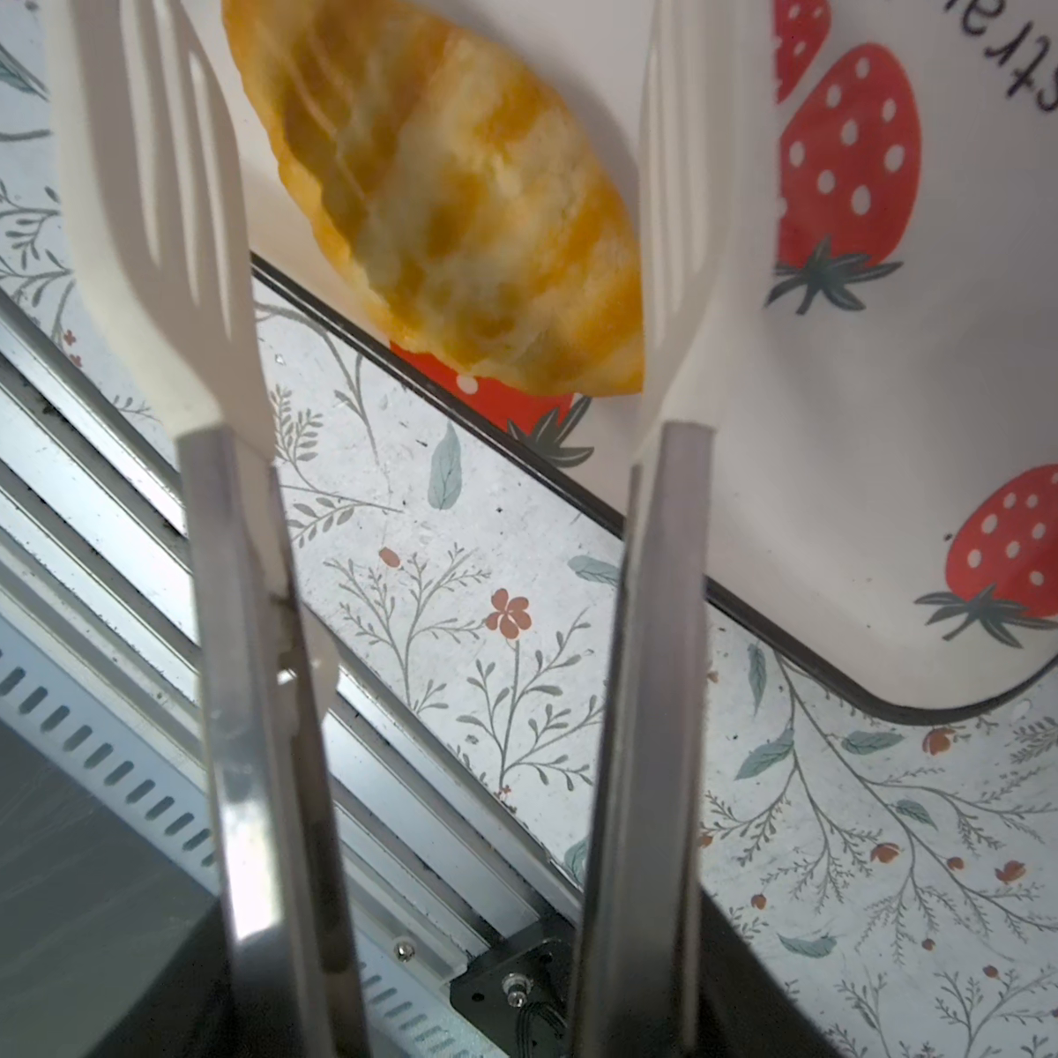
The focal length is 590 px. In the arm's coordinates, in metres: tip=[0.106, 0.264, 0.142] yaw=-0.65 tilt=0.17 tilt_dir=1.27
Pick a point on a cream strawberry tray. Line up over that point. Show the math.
Cream strawberry tray: at (1021, 376)
Going straight down, the gripper lands at: (479, 549)
Offset right in the image ≈ 0.171 m
Offset up in the image ≈ 0.059 m
Image right, in the arm's axes = (cos(yaw), sin(yaw)) = (cos(-0.65), sin(-0.65)) = (0.796, -0.605)
Image up, in the arm's axes = (-sin(yaw), cos(yaw)) = (0.605, 0.796)
Move = offset right * image right + offset up * image up = 0.171 * (0.796, -0.605) + 0.059 * (0.605, 0.796) = (0.172, -0.056) m
Target = tip + move = (0.106, 0.264) + (0.172, -0.056) = (0.278, 0.208) m
Distance to move = sqrt(0.172^2 + (-0.056)^2) = 0.181 m
Lined up before the move (within 0.02 m)? 0.181 >= 0.02, so no
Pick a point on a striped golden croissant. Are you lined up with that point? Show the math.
Striped golden croissant: at (439, 167)
Going straight down, the gripper lands at: (479, 549)
Offset right in the image ≈ -0.008 m
Offset up in the image ≈ 0.105 m
Image right, in the arm's axes = (cos(yaw), sin(yaw)) = (cos(-0.65), sin(-0.65)) = (0.796, -0.605)
Image up, in the arm's axes = (-sin(yaw), cos(yaw)) = (0.605, 0.796)
Move = offset right * image right + offset up * image up = -0.008 * (0.796, -0.605) + 0.105 * (0.605, 0.796) = (0.057, 0.088) m
Target = tip + move = (0.106, 0.264) + (0.057, 0.088) = (0.163, 0.352) m
Distance to move = sqrt(0.057^2 + 0.088^2) = 0.105 m
Lined up (within 0.02 m)? 0.105 >= 0.02, so no
